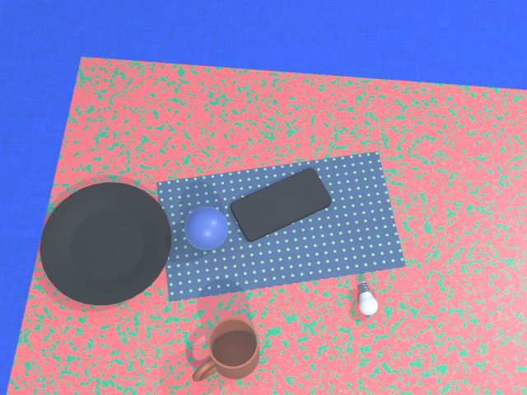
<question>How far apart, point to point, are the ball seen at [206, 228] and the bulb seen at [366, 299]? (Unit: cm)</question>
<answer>26.0</answer>
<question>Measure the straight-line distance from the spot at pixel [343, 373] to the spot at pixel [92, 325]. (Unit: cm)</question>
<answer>37.9</answer>
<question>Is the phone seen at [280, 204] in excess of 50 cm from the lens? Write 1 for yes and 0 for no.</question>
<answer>1</answer>
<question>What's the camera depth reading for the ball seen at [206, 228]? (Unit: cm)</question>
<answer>114.3</answer>
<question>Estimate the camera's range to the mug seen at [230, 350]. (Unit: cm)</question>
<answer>113.1</answer>
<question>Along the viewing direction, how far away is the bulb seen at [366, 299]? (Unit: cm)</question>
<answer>113.7</answer>
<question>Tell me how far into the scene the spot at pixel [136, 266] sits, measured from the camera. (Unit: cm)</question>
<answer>118.3</answer>
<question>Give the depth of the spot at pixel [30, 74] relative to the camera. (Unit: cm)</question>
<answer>217.3</answer>
